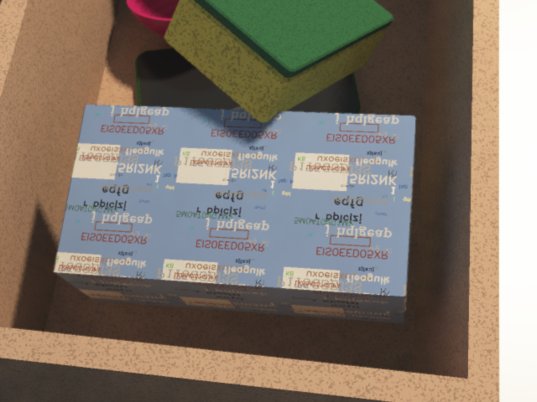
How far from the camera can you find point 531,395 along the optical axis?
0.545 meters

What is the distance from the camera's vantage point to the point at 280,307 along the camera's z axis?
47.0 centimetres

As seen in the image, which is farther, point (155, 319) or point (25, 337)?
point (155, 319)

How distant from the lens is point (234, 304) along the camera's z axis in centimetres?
47.5

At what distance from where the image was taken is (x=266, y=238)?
436 millimetres

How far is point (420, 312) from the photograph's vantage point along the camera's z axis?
21.21 inches

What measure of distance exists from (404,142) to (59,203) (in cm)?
23.6

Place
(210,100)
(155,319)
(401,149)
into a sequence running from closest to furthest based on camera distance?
(401,149), (155,319), (210,100)

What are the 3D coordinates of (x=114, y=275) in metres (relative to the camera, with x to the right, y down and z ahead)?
(-0.077, 0.038, 0.441)

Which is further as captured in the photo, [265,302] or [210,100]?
[210,100]

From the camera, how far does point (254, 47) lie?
1.434ft

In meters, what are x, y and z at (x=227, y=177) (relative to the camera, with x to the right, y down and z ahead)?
(-0.021, -0.012, 0.450)

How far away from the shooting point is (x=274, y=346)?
0.555 meters

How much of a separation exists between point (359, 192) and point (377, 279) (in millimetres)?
45

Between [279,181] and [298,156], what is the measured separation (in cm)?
1.6

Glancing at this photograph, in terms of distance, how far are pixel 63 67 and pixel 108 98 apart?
9.4 cm

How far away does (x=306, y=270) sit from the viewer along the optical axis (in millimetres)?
428
